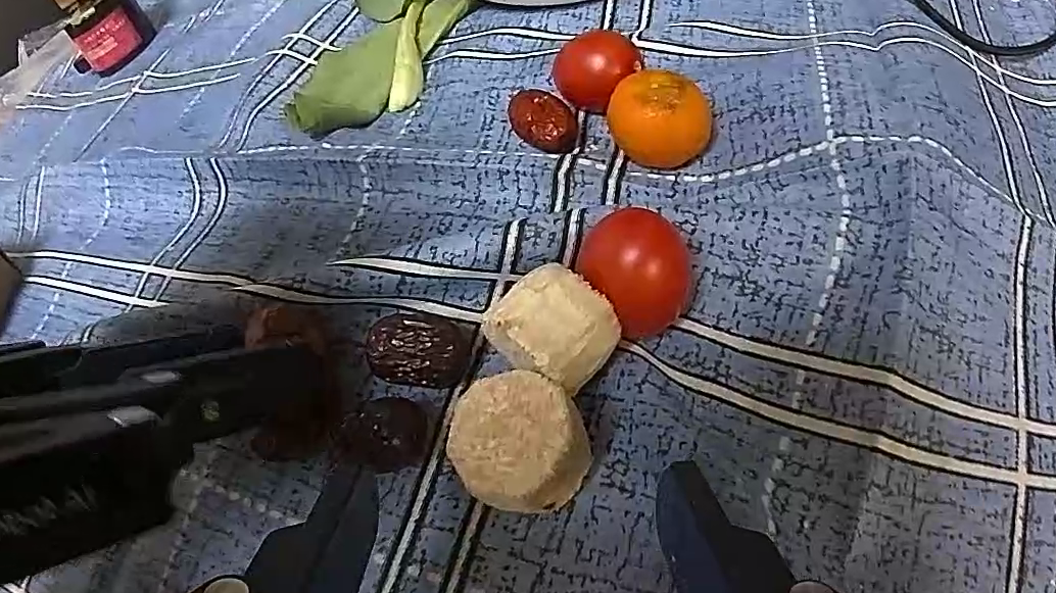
If the red date located at (542, 117) should be pushed toward the small bottle located at (105, 26), do the fingers go on its right or left side in the camera image?
Answer: Right.
If a box is put right beside the small bottle located at (105, 26) on its left-hand side in the picture, is it horizontally closer to the red date located at (542, 117) than the small bottle located at (105, 26) is?
Answer: No.
Suppose a depth sensor's output is colored so far things are bright and near things are dark. Which of the small bottle located at (105, 26) or the beige banana chunk located at (548, 325) shows up brighter?
Answer: The small bottle.
